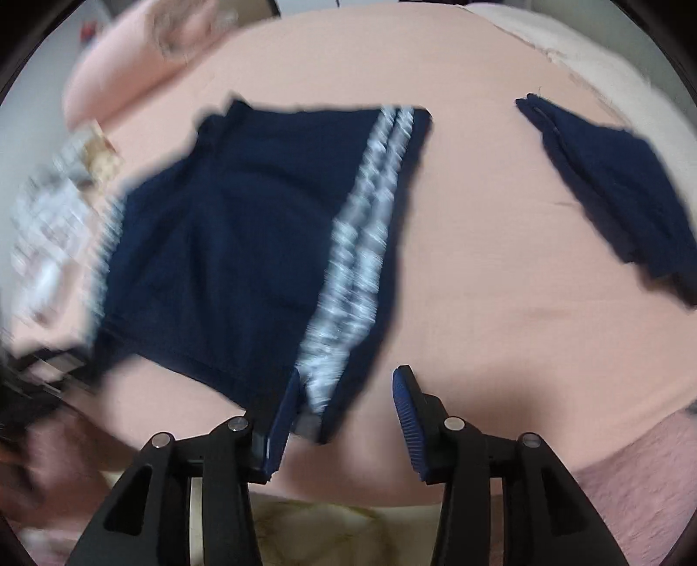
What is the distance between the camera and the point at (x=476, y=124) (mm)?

Approximately 202 millimeters.

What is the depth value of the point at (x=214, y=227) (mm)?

Looks like 201 millimeters.

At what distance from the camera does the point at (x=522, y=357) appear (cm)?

Depth: 13.4 centimeters.

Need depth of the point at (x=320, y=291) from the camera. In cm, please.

Roughly 16.6 centimeters.

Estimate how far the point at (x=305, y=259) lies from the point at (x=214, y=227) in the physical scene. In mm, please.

Roughly 94 millimeters in a straight line.

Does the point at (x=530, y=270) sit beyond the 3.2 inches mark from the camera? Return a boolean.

True

